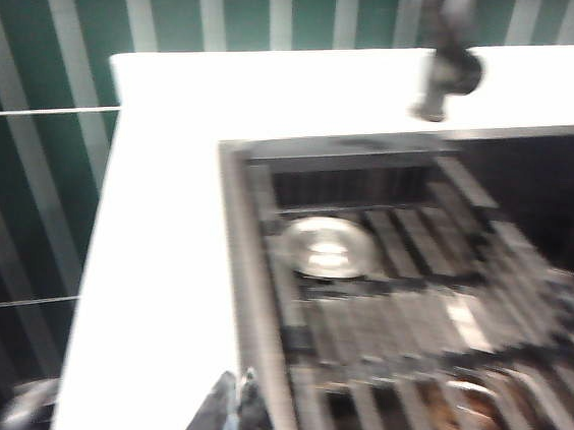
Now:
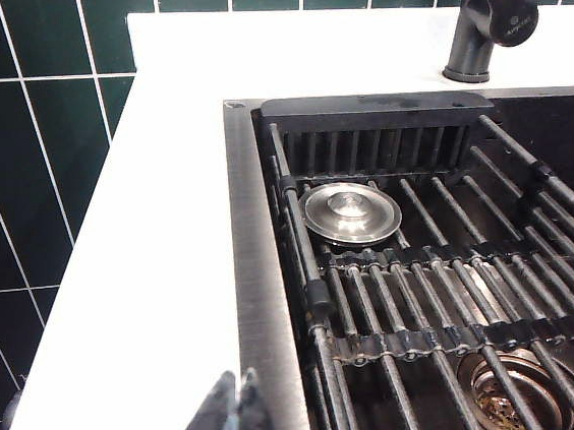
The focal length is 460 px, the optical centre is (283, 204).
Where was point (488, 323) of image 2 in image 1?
[439, 352]
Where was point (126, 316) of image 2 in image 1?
[137, 368]
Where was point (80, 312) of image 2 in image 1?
[97, 365]
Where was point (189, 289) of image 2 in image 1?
[189, 341]
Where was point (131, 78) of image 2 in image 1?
[116, 112]
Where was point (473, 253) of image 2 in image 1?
[428, 284]
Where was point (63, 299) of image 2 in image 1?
[80, 353]
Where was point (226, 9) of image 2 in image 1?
[206, 50]
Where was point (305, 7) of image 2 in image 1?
[280, 48]
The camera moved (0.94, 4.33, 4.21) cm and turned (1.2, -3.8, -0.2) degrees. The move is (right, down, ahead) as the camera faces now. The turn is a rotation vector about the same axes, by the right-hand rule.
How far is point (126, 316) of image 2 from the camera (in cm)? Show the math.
Same point in image 1: (137, 368)
Lens distortion: small
With the camera's turn undone = (137, 368) rotated by (-1.2, 3.8, 0.2) degrees = (168, 375)
Disparity in y = 375 - 316 = 59 px
Pixels from centre = 375 - 204 = 171 px
Depth = (focal length * move down - pixels from centre * move ahead) / disparity = (460 * 4.33 - 171 * 4.21) / 59 = (1991.8 - 719.91) / 59 = 1271.89 / 59 = 21.6 cm
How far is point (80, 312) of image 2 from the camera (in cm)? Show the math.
Same point in image 1: (97, 365)
Lens distortion: small
With the camera's turn undone = (97, 365) rotated by (-1.2, 3.8, 0.2) degrees = (130, 371)
Disparity in y = 371 - 312 = 59 px
Pixels from centre = 371 - 204 = 167 px
Depth = (focal length * move down - pixels from centre * move ahead) / disparity = (460 * 4.33 - 167 * 4.21) / 59 = (1991.8 - 703.07) / 59 = 1288.73 / 59 = 21.8 cm
